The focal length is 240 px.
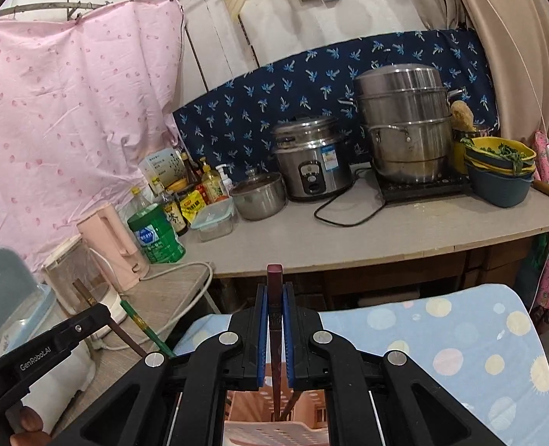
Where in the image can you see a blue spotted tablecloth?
(468,360)

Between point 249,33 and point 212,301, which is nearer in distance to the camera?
point 212,301

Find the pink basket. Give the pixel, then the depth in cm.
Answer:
(275, 437), 16.8 cm

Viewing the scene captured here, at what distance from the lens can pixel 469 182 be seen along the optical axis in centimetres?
50.6

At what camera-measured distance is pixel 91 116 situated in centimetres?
61.8

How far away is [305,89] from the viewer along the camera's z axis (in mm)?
836

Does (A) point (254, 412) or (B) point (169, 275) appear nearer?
(A) point (254, 412)

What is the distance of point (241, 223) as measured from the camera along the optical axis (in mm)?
815

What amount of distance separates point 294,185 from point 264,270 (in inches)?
13.24

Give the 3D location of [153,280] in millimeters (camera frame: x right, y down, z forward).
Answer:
(-333, 156, 587)

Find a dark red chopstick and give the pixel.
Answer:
[275, 286]

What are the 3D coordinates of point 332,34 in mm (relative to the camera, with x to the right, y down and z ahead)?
(246, -812, 771)

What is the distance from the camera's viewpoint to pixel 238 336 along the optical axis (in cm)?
7.5

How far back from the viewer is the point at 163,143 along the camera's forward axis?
1.01 meters

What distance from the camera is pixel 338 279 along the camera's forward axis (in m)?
0.62

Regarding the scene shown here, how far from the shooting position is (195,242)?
0.79m

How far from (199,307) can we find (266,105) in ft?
2.63

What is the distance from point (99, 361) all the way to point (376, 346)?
540 millimetres

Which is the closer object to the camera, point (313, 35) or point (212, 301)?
point (212, 301)

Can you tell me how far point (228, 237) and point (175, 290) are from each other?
26.8cm
